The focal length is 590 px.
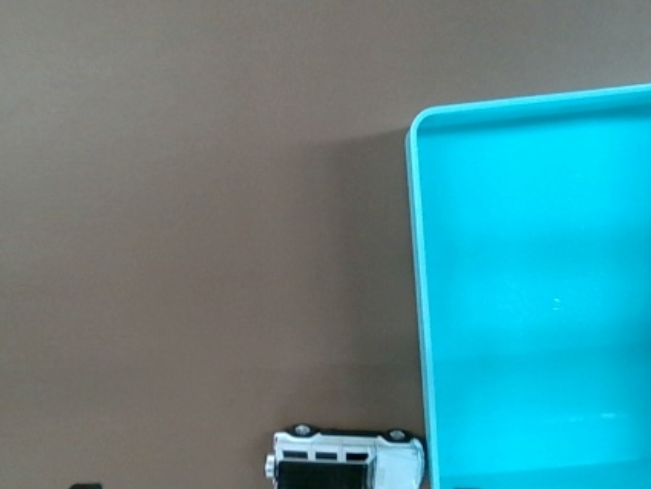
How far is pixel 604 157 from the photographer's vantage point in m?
0.457

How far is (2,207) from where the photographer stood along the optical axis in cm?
46.6

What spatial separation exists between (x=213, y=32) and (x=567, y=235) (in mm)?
311

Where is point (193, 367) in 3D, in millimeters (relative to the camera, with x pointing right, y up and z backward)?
(-110, -103, -490)

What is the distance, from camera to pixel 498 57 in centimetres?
44.5

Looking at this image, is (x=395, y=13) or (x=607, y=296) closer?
(x=395, y=13)

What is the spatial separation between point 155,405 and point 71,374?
75 mm

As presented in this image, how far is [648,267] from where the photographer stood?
47.4 centimetres

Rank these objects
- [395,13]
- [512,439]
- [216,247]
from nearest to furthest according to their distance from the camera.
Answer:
1. [395,13]
2. [216,247]
3. [512,439]

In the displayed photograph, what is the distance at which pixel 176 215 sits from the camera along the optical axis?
466 mm

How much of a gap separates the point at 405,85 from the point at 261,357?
0.799 feet

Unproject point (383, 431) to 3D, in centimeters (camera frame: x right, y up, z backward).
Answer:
(5.0, -16.1, -50.1)

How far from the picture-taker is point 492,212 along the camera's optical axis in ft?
1.526

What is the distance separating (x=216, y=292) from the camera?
0.478 meters

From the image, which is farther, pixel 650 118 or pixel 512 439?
pixel 512 439

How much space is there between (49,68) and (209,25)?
0.406 ft

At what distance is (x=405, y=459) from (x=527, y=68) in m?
0.319

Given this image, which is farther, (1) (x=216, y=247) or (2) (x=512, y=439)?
(2) (x=512, y=439)

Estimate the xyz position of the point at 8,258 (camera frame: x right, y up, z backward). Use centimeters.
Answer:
(-25.5, -1.1, -47.3)

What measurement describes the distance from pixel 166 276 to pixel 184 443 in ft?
0.490

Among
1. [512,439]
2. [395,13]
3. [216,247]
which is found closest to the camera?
[395,13]

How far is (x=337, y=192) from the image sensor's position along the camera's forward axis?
46.3cm

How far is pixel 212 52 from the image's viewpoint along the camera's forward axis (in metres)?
0.445
